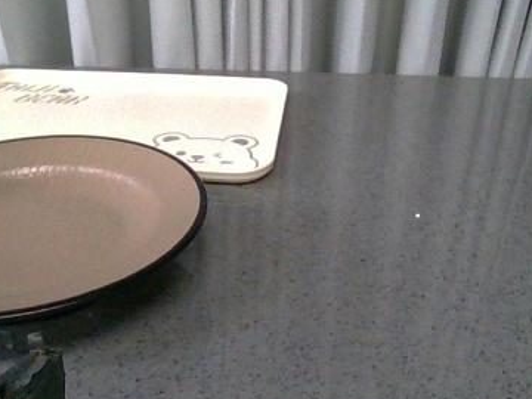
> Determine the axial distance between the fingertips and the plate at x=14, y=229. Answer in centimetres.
Approximately 26.1 cm
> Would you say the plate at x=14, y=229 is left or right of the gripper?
Left
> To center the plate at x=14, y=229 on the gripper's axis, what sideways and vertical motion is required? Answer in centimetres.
Left 16.0 cm, down 12.2 cm
